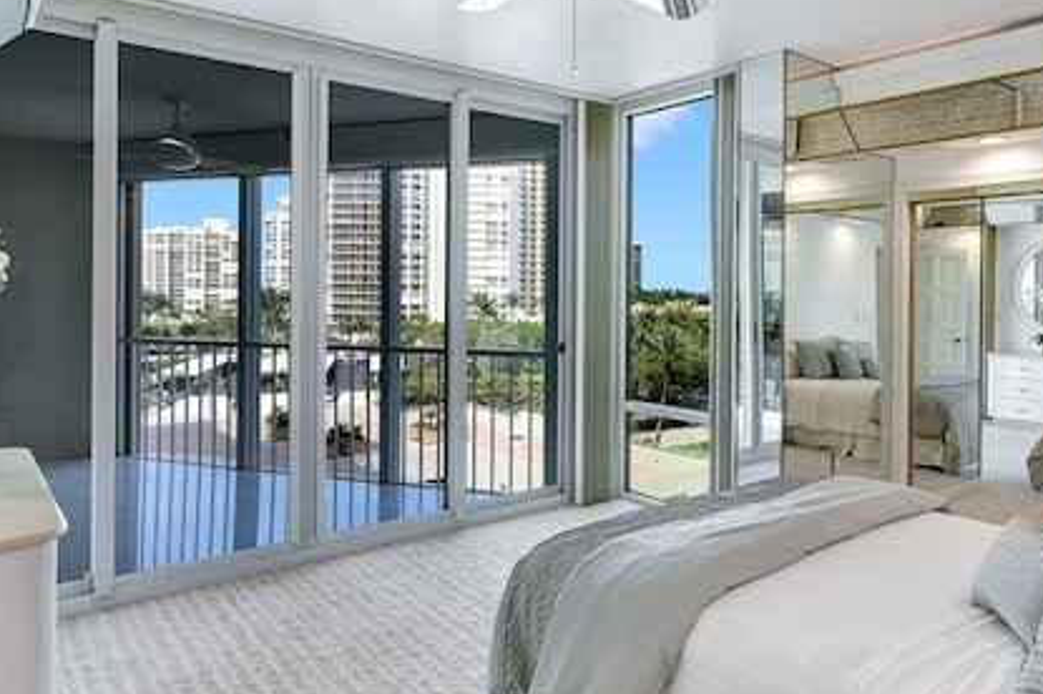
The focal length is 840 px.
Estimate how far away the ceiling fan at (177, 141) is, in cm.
397.6
